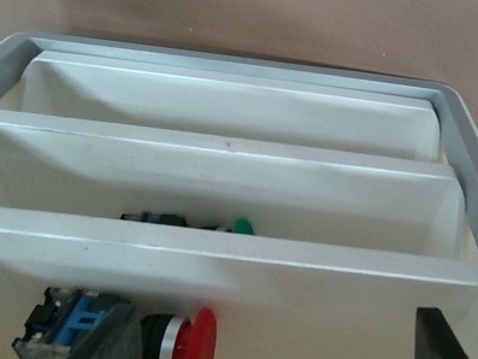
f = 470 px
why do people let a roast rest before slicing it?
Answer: resting helps the meat hold on to its juices when you cut it.
Estimate how far the drawer located at (219, 260) sits to the left or right of the gripper tips.
Answer: 26 millimetres to the left
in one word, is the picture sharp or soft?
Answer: soft
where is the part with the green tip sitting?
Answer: in the middle white compartment
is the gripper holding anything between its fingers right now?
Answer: no, the dark fingers are spread apart with nothing gripped between them.
I need the approach-axis distance from the fingertips to the drawer located at (219, 260).
Answer: 26 millimetres
